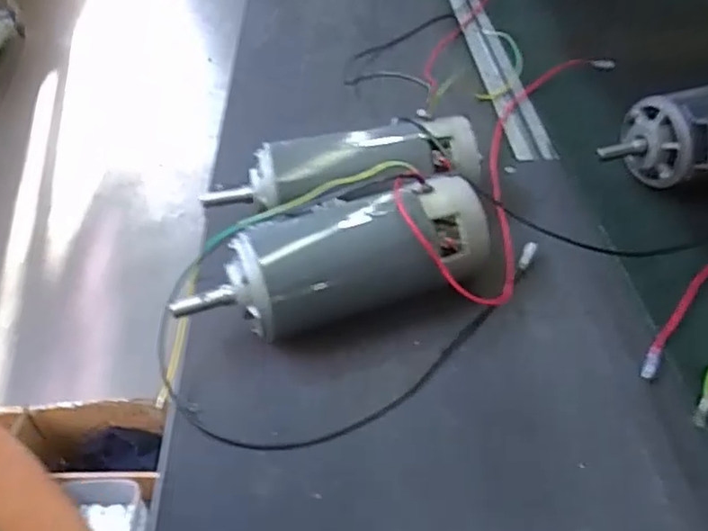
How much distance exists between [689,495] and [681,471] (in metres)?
0.015

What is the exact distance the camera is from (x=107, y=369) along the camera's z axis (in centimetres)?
175.1

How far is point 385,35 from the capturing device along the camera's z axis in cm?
86.7

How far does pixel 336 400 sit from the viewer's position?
450 millimetres

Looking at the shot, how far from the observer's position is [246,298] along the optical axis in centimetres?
46.0

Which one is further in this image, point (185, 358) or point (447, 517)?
point (185, 358)

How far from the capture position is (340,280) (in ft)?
1.590

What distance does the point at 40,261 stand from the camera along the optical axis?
1756mm

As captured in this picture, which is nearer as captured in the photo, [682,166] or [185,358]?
[185,358]

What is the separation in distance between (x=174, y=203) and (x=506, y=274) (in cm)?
152.8

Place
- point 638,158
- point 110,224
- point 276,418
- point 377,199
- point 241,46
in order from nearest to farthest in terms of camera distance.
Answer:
1. point 276,418
2. point 377,199
3. point 638,158
4. point 241,46
5. point 110,224

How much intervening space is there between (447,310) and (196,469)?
8.44 inches

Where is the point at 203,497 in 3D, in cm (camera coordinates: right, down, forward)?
(-9.2, 14.2, 39.6)

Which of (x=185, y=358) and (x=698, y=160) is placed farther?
(x=698, y=160)

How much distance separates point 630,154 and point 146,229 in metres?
1.507

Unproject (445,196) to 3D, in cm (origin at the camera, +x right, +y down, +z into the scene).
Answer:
(6.8, -5.1, 48.7)

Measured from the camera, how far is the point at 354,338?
486 mm

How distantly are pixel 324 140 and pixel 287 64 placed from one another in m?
0.340

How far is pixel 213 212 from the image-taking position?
0.573 metres

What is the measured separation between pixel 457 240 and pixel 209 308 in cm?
18.7

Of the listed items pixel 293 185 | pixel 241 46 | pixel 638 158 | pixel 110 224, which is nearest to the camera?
pixel 293 185

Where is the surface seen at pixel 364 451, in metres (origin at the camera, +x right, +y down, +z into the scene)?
(0.007, 0.120, 0.423)

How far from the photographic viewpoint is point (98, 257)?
1802 mm
